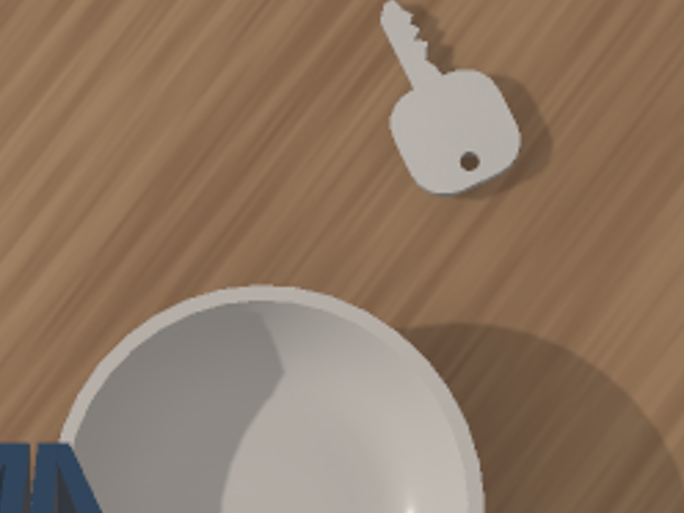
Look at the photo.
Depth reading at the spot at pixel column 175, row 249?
33.6 centimeters
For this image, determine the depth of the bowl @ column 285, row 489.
32.2 centimeters
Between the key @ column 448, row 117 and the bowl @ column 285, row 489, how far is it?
8.4 centimeters
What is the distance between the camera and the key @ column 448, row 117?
33.1 centimeters
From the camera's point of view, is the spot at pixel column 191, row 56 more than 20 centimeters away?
Yes
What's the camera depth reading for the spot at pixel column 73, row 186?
34.1 centimeters
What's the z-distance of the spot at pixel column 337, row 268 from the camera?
33.2 centimeters
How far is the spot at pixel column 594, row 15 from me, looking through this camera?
33.4 centimeters
